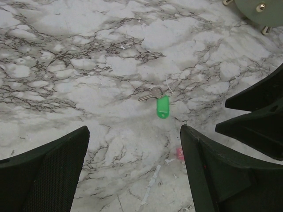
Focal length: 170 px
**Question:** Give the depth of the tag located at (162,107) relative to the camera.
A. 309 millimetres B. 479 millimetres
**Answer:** A

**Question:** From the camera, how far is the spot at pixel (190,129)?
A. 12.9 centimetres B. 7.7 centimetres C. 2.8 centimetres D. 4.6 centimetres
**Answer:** A

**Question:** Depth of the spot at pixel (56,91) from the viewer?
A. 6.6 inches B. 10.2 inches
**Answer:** B

